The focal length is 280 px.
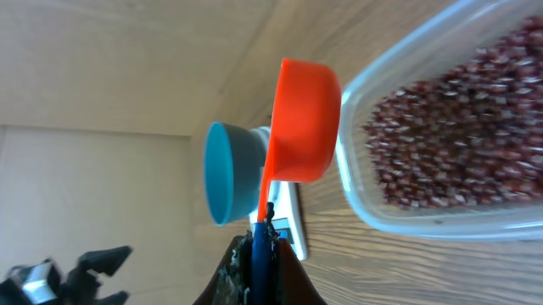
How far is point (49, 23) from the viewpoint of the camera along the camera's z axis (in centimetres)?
49.0

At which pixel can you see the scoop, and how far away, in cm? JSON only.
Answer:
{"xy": [302, 119], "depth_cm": 11.2}

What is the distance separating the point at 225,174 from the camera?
0.523 meters

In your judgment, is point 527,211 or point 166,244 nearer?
point 527,211

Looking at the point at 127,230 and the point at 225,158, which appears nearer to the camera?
the point at 225,158

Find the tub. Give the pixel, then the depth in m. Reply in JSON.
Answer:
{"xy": [399, 224], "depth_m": 0.174}

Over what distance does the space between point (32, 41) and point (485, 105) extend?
0.721 meters

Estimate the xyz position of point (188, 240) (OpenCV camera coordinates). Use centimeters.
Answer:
(-33.4, 37.0, 114.0)

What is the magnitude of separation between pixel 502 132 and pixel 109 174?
1.150m

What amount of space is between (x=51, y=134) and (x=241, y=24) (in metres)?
0.846

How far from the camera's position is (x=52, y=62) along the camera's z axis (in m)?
0.597

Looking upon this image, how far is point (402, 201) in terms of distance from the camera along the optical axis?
202mm

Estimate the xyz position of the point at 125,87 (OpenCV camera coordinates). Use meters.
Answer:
(-0.387, -0.171, 0.736)

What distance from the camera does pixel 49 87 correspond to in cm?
69.5

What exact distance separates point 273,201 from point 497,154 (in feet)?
1.020

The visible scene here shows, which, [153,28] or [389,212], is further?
[153,28]

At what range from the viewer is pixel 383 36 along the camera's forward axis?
27.6cm

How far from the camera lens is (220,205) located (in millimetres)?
489

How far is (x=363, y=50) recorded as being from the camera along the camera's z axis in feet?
0.985
